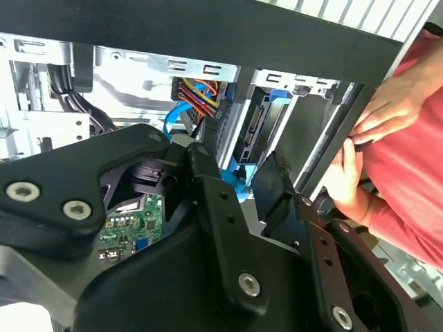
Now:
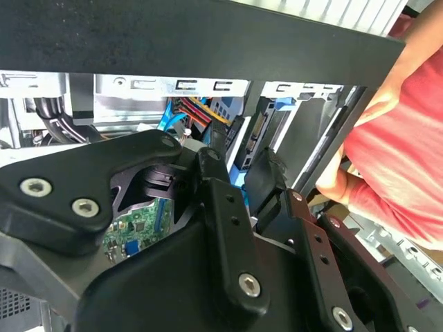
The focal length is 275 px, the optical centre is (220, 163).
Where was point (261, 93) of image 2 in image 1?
[251, 81]
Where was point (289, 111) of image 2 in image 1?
[286, 106]
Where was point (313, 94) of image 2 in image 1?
[308, 89]
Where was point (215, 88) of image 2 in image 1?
[205, 72]
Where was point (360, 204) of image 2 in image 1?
[381, 226]
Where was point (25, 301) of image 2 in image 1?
hidden
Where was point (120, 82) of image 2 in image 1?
[116, 57]
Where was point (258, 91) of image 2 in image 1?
[248, 79]
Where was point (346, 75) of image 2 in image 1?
[341, 71]
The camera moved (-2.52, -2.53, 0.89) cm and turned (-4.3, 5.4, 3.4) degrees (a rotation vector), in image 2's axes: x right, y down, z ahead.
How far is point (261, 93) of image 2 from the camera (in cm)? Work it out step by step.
In image 1: (251, 81)
Lens distortion: small
With the camera's turn undone = (251, 81) rotated by (4.3, -5.4, -3.4) degrees = (220, 58)
Shift in x = 220 - 261 = -41 px
Pixels from centre = 220 - 220 = 0 px
Depth = (focal length × move right - pixels from centre × move ahead) / shift = (275 × (-2.52) - 0 × 0.89) / (-41) = (-693 - 0) / (-41) = -693 / (-41) = 16.9 cm
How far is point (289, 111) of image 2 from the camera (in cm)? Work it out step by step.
In image 1: (286, 106)
Lens distortion: small
With the camera's turn undone = (286, 106) rotated by (4.3, -5.4, -3.4) degrees = (256, 82)
Shift in x = 256 - 289 = -33 px
Pixels from centre = 256 - 220 = 36 px
Depth = (focal length × move right - pixels from centre × move ahead) / shift = (275 × (-2.52) - 36 × 0.89) / (-33) = (-693 - 32.04) / (-33) = -725.04 / (-33) = 22.0 cm
